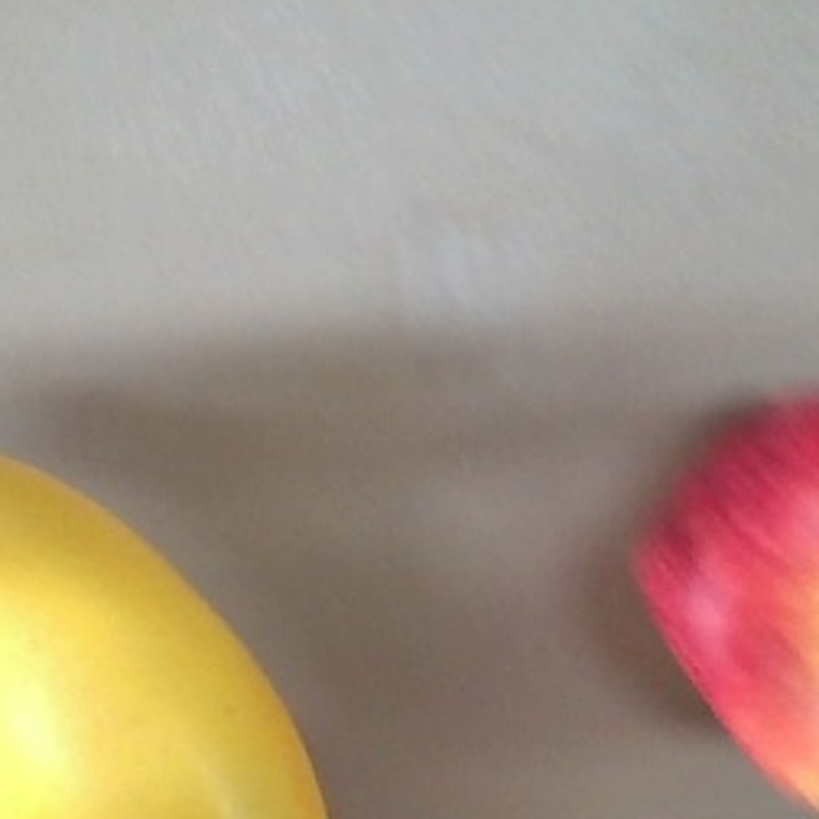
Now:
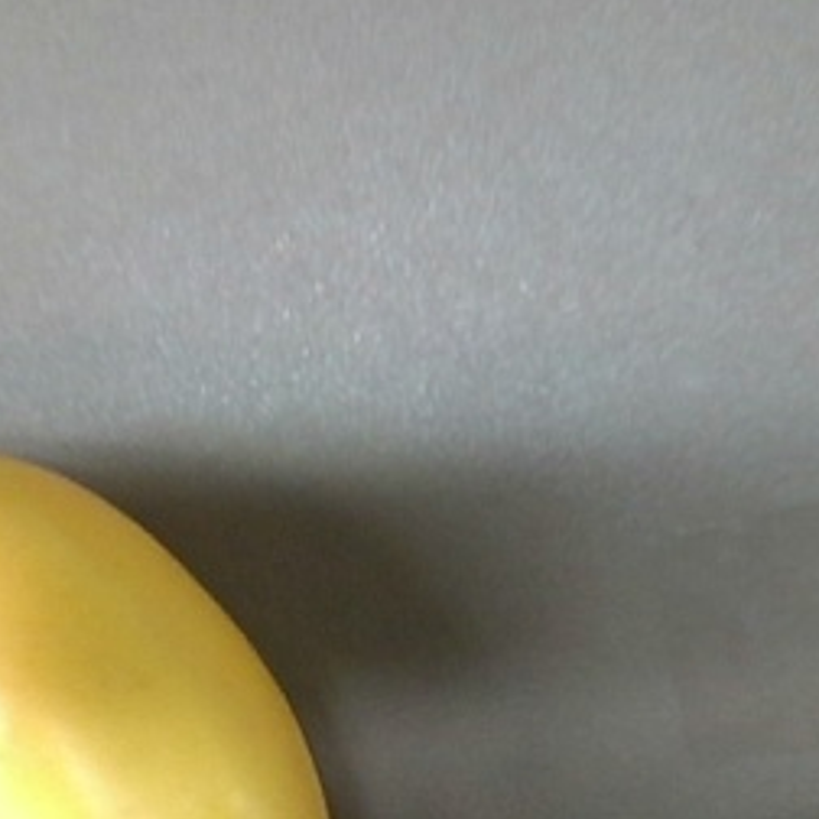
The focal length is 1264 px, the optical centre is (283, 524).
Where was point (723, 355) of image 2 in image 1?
[447, 107]
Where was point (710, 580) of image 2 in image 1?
[432, 254]
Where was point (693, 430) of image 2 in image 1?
[426, 156]
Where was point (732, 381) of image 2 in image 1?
[452, 125]
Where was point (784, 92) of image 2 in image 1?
out of view
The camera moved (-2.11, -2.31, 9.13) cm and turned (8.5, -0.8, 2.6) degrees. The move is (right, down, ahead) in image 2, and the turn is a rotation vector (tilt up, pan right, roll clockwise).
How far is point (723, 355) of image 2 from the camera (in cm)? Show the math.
Same point in image 1: (447, 107)
Lens distortion: small
Without the rotation = (447, 107) rotated by (-8.5, 0.8, -2.6) degrees = (444, 299)
Disparity in x = 444 - 723 = -279 px
Pixels from centre = 444 - 283 = 161 px
Depth = (focal length * move right - pixels from centre * move ahead) / disparity = (1264 * (-2.11) - 161 * 9.13) / (-279) = (-2667.04 - 1469.93) / (-279) = -4136.97 / (-279) = 14.8 cm
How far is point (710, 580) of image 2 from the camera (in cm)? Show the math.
Same point in image 1: (432, 254)
Lens distortion: small
Without the rotation = (432, 254) rotated by (-8.5, 0.8, -2.6) degrees = (439, 438)
Disparity in x = 439 - 710 = -271 px
Pixels from centre = 439 - 283 = 156 px
Depth = (focal length * move right - pixels from centre * move ahead) / disparity = (1264 * (-2.11) - 156 * 9.13) / (-271) = (-2667.04 - 1424.28) / (-271) = -4091.32 / (-271) = 15.1 cm
